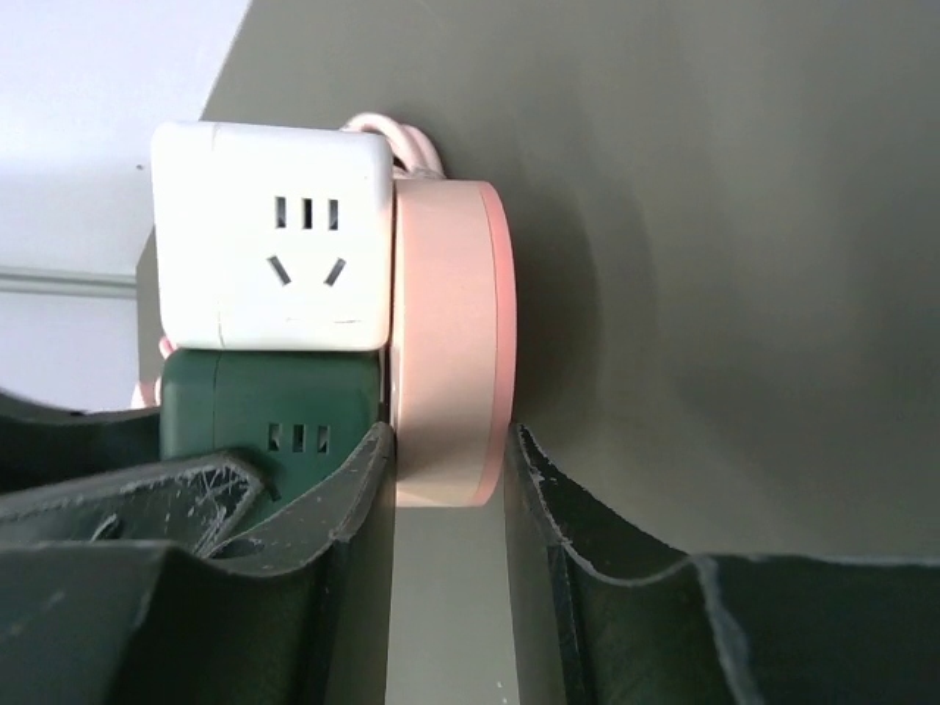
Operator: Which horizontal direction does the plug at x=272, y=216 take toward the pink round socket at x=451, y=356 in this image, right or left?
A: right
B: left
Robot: A
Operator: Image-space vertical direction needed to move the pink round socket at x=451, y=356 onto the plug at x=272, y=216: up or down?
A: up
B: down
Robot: A
